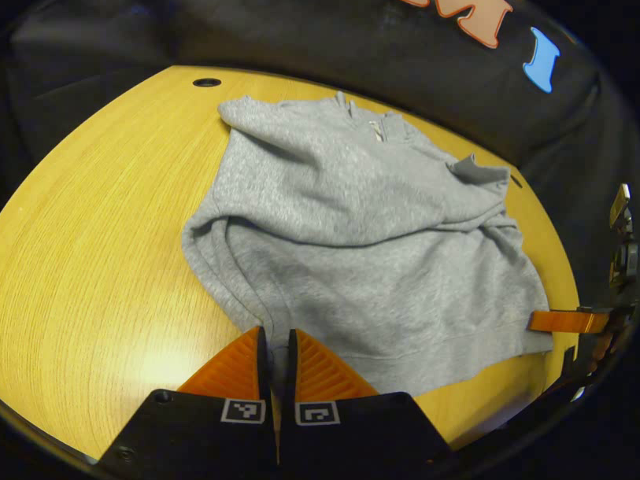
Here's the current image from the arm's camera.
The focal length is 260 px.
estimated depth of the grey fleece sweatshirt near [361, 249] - 214mm
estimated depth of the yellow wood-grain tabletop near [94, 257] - 136mm
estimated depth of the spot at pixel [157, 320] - 135mm
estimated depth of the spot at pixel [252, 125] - 226mm
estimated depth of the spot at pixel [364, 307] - 179mm
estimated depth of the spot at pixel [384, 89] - 442mm
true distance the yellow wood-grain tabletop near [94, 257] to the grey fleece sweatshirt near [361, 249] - 223mm
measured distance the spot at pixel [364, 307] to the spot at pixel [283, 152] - 172mm
